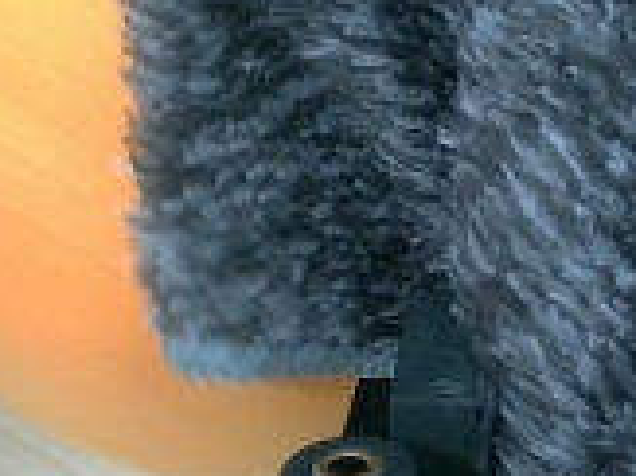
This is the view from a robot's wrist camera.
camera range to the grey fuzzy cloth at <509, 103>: 0.075 m.
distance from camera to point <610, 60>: 0.071 m.
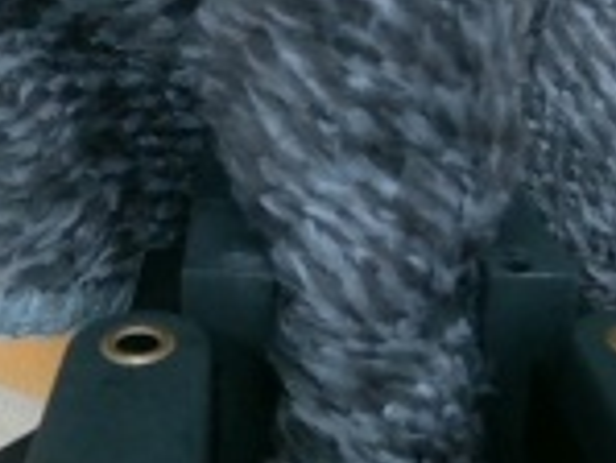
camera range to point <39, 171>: 0.089 m.
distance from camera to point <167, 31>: 0.087 m.
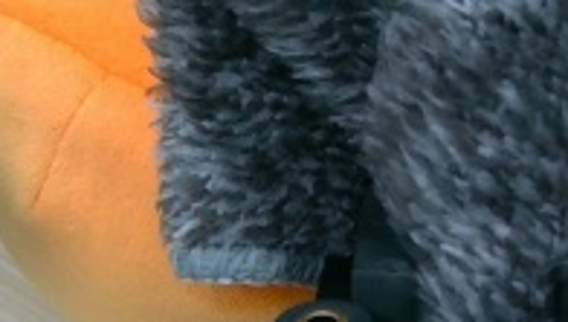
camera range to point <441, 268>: 0.072 m.
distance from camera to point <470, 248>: 0.070 m.
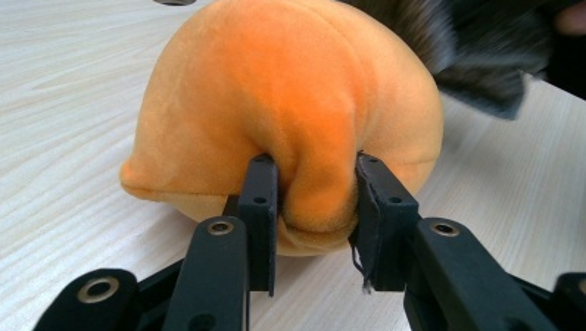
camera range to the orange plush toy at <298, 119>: 0.089 m.
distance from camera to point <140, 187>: 0.117 m.
